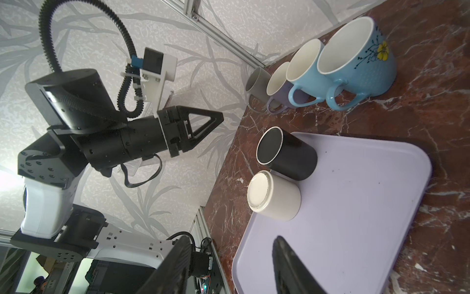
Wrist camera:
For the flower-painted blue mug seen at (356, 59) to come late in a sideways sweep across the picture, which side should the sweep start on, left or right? Left.
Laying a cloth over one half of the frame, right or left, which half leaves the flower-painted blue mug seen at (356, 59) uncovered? Left.
